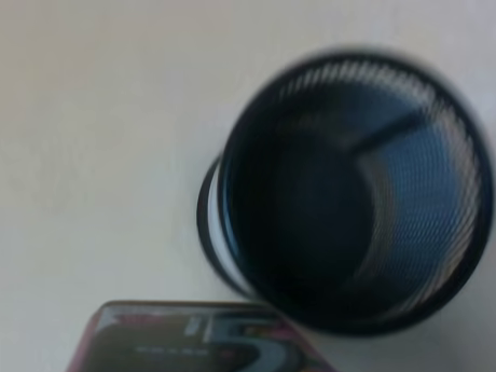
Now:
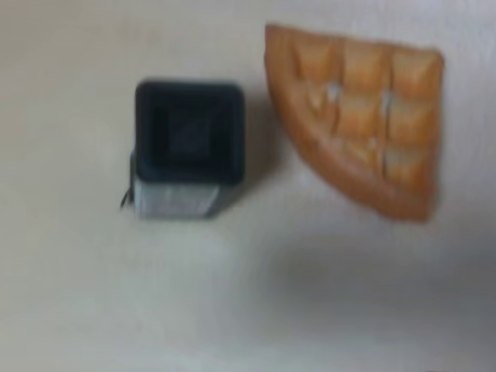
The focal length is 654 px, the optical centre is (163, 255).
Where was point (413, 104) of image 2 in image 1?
out of view
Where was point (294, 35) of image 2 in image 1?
out of view
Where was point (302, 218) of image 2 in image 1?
out of view
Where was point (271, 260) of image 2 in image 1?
out of view
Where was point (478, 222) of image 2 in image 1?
out of view
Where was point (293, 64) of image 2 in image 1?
out of view
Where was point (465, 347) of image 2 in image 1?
out of view
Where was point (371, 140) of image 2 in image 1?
out of view
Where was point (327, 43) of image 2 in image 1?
out of view
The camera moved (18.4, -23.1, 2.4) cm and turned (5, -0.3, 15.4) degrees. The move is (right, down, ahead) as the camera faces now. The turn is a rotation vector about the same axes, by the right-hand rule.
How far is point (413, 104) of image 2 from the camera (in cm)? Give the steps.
Match in image 1: out of view, so can't triangulate
Depth by eye ≈ 30.5 cm
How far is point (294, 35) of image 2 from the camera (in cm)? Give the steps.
Match in image 1: out of view, so can't triangulate
Depth by eye ≈ 29.7 cm
